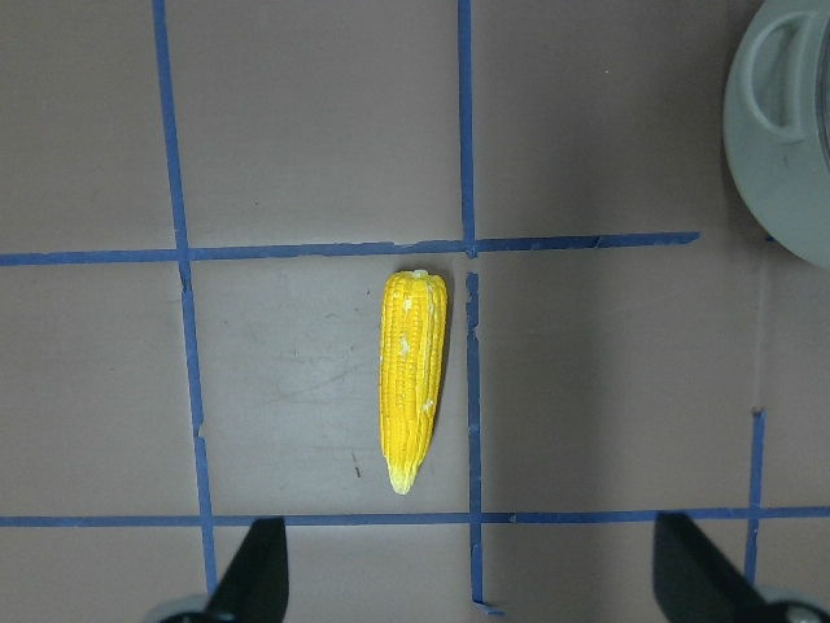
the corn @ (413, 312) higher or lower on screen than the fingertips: Higher.
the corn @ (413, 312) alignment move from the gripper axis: 0.019 metres to the left, 0.026 metres up.
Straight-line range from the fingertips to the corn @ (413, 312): 0.294 metres.
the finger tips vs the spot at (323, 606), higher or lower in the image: Higher.
